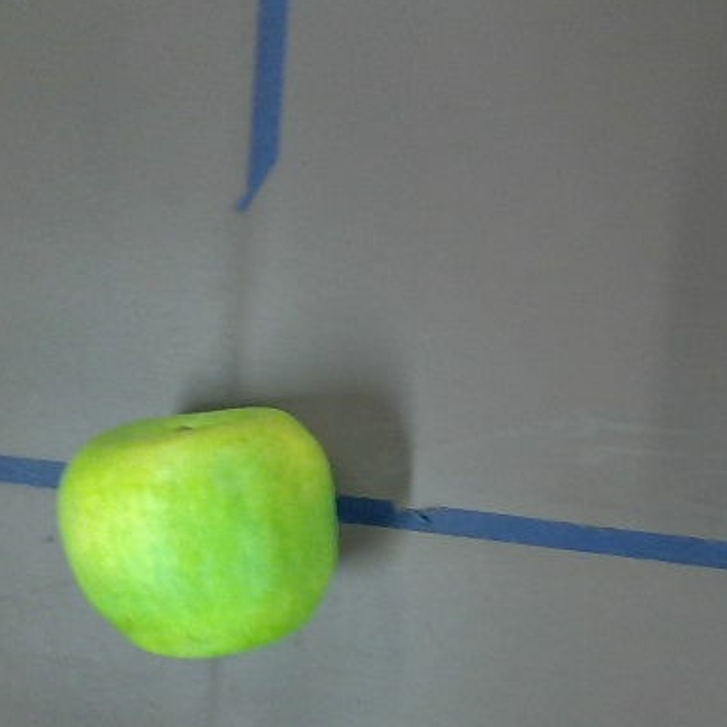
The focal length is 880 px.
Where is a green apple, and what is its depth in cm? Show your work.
Pixel: (200, 515)
Edges: (65, 550), (336, 520)
Size in the image = sqrt((336 - 65)^2 + (550 - 520)^2) = 273 px
Physical size ≈ 8.0 cm
Depth = focal length * physical size / size in the image = 880 * 8.0 / 273 = 25.8 cm
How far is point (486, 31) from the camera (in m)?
0.286
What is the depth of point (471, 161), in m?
0.292
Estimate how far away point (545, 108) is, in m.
0.289
